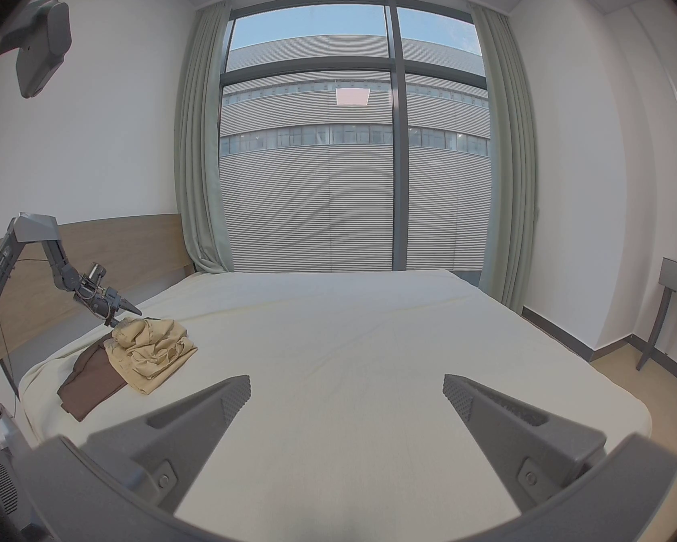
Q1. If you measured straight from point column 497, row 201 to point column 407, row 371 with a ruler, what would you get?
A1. 4.7 ft

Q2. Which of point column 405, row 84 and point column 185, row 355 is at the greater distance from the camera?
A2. Point column 405, row 84

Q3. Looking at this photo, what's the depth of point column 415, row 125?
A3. 4.2 ft

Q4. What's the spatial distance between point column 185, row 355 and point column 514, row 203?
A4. 6.7 ft

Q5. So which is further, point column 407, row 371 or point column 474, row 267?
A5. Point column 474, row 267

